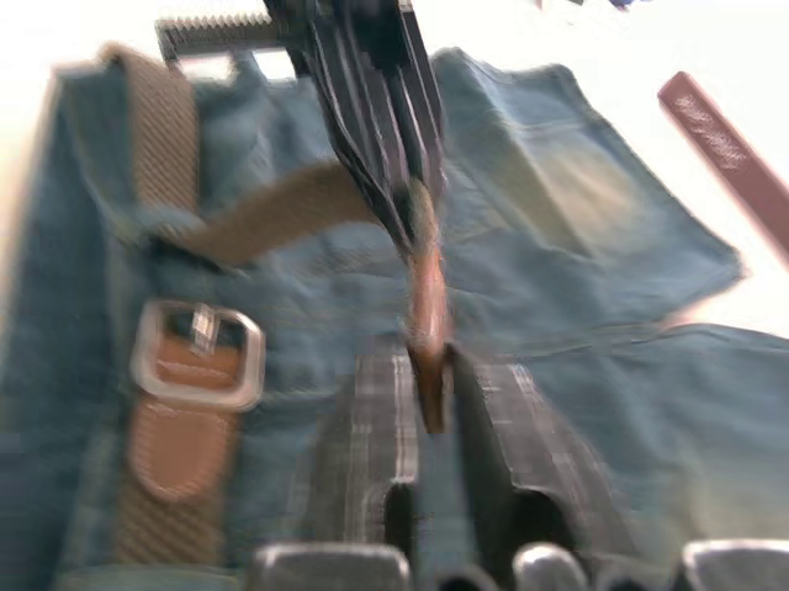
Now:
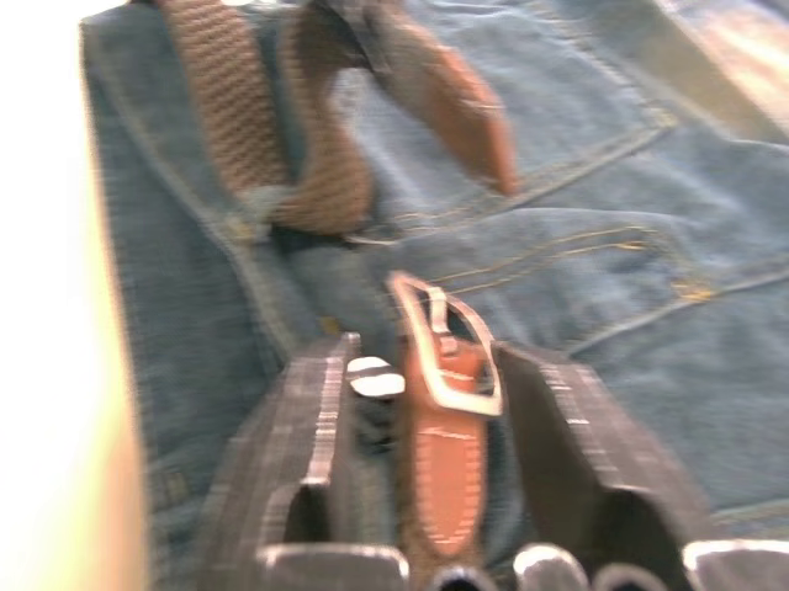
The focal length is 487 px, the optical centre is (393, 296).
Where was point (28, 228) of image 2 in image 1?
out of view
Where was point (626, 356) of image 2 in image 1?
hidden
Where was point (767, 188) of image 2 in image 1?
[560, 285]
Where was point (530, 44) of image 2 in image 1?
hidden
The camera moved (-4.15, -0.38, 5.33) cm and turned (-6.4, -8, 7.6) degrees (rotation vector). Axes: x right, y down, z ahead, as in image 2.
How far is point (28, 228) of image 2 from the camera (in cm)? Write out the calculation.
Same point in image 1: out of view, so can't triangulate
Depth ≈ 18.2 cm
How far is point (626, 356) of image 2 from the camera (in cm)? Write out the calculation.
Same point in image 1: hidden, so can't triangulate
Depth ≈ 17.9 cm
